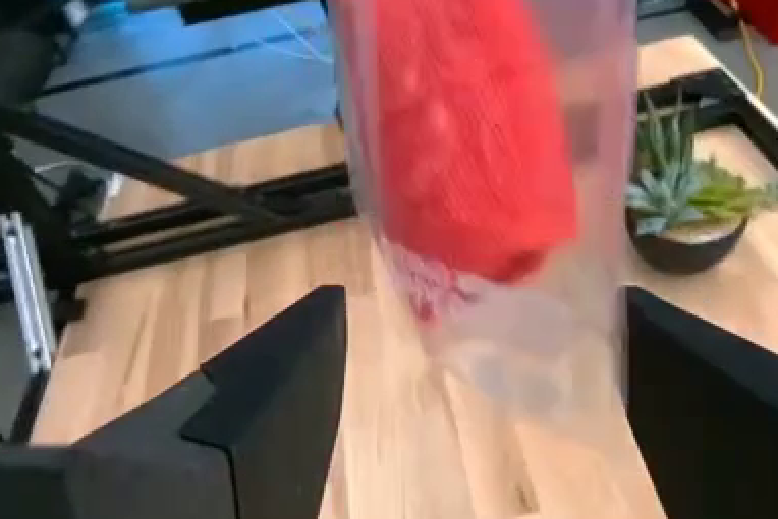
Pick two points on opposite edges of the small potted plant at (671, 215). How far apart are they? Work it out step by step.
Real span: about 10.1 cm
Opposite edges: (642, 255), (713, 159)
Span in pixels = sqrt((713 - 642)^2 + (255 - 159)^2) = 119 px
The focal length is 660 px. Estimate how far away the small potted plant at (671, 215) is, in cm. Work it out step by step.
Distance = focal length * real span / span in pixels = 660 * 10.1 / 119 = 56.0 cm
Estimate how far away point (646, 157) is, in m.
0.538
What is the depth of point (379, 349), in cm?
57.3
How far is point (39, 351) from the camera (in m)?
0.626
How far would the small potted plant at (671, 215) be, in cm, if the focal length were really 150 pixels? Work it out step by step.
Distance = focal length * real span / span in pixels = 150 * 10.1 / 119 = 12.7 cm
